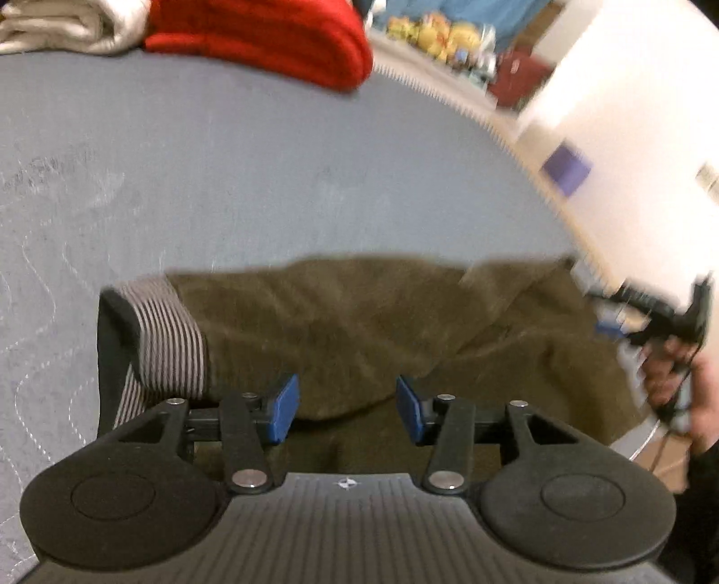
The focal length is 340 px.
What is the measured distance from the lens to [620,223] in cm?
109.2

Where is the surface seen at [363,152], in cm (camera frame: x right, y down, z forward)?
(2.6, -28.8, 60.7)

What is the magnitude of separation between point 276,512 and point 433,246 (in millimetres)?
498

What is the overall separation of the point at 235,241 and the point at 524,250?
24.68 inches

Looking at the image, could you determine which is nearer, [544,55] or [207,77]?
[207,77]

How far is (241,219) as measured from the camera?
1.190ft

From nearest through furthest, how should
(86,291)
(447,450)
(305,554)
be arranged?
1. (305,554)
2. (447,450)
3. (86,291)

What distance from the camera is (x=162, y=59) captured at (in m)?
0.55

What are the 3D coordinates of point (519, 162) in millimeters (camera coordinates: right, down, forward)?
(755, -610, 1257)

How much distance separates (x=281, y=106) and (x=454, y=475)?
0.70 m

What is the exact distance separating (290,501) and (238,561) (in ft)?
0.06

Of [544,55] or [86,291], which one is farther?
[544,55]

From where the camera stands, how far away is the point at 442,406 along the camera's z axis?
0.10 m

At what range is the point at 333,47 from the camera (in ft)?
2.14

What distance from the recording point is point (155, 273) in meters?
0.27

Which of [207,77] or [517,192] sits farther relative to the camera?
[517,192]

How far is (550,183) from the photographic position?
3.712 ft

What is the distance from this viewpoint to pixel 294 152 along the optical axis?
49.9 centimetres

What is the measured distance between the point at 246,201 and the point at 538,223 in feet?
2.79

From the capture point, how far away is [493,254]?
593 mm

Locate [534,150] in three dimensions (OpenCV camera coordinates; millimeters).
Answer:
(958, -771, 1411)

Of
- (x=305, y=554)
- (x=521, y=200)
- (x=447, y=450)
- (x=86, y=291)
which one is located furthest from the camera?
(x=521, y=200)

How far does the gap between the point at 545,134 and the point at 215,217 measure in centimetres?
175.1
